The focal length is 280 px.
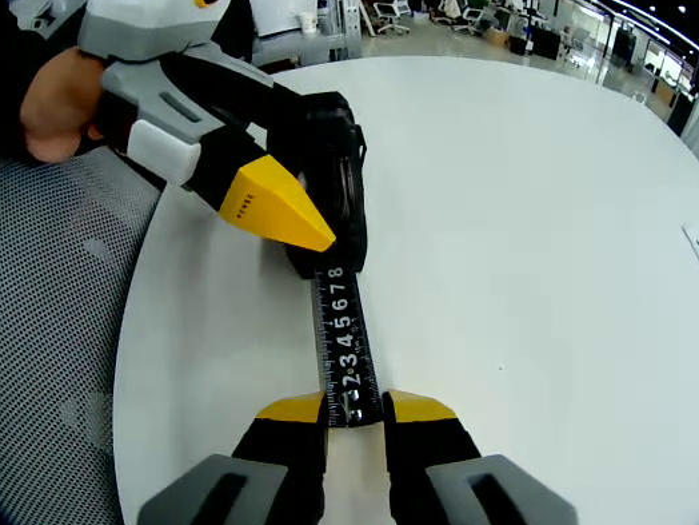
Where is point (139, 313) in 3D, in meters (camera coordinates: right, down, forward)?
(-0.152, 0.037, 0.161)

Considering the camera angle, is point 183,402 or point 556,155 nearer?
point 183,402

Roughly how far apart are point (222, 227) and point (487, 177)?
213 mm

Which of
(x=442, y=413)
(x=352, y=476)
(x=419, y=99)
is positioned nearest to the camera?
(x=442, y=413)

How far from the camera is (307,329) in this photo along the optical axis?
0.486 ft

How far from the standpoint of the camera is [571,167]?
209 millimetres

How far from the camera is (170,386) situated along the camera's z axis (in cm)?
13.2

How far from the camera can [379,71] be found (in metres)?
0.353

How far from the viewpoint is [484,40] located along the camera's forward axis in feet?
8.943

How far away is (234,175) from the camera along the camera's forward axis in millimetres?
99

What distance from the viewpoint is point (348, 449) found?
11.2 centimetres

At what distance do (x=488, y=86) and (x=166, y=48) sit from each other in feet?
1.323

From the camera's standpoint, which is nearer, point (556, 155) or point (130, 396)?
point (130, 396)

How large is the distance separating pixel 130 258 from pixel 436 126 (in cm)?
32.3

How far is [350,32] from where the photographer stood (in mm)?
679

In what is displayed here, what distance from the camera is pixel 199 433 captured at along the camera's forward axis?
11.7 cm

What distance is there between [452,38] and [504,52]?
733 millimetres

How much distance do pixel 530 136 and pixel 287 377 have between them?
31.7 centimetres

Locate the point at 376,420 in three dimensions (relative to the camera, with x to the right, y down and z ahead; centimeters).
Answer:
(1.1, 6.4, 10.2)

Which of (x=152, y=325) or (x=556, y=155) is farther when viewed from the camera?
(x=556, y=155)

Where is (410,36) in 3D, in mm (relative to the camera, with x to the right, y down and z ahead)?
(782, -2879, 2705)

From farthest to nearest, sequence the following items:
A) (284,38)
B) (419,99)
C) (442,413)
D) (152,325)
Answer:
(284,38) → (419,99) → (152,325) → (442,413)

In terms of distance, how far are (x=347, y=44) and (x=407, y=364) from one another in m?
0.948
